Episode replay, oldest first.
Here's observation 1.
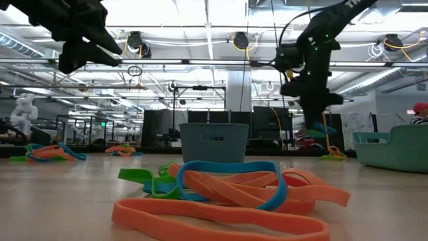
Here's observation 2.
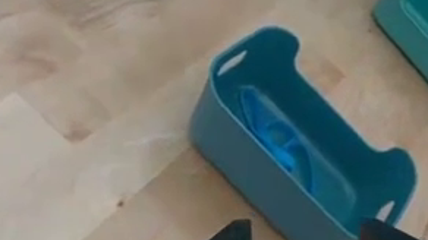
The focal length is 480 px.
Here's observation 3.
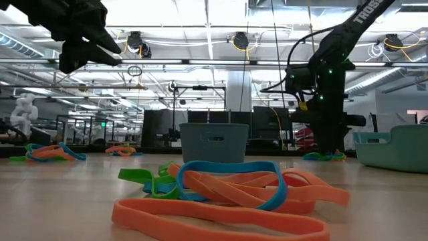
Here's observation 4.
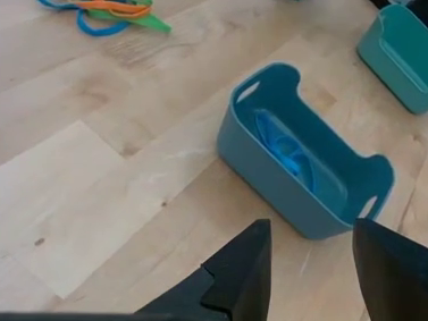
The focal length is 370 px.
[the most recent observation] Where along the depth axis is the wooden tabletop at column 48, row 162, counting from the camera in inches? About 11.0 inches.
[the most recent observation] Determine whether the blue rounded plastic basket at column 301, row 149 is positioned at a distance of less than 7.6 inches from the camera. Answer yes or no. No.
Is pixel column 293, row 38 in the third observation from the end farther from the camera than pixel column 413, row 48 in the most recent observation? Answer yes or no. No.
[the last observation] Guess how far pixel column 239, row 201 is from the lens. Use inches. About 12.4 inches.
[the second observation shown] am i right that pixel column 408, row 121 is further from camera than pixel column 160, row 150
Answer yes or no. Yes.
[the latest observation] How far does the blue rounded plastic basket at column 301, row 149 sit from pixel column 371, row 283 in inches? About 11.4 inches.
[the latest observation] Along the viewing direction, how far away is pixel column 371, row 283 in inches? About 3.3 inches.
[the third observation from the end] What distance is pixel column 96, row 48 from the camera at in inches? About 13.5 inches.
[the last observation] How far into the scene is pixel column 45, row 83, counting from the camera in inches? About 12.2 inches.
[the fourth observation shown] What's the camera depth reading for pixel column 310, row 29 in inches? About 19.2 inches.
